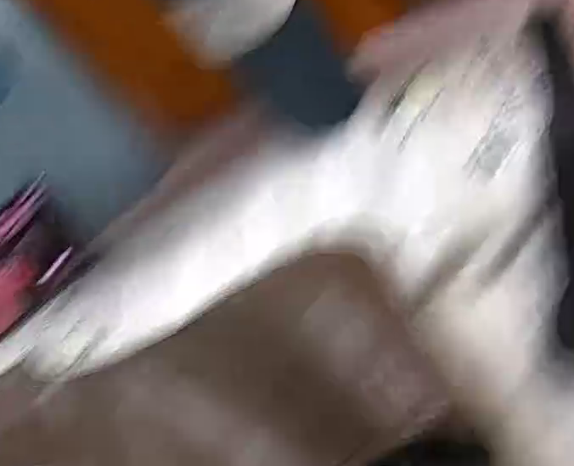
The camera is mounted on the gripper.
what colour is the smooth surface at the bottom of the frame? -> It's brown.
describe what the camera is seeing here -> A heavily motion-blurred view of a crumpled whitish, fabric-like item with a few darker marks, next to a brown surface, with orange and blue-grey areas behind it.
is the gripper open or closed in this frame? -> Can't tell, too blurry
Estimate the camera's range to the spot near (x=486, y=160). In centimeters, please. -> 28.2
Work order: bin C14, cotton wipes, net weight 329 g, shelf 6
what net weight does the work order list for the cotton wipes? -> 329 g
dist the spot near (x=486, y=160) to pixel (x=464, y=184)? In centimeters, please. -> 1.8
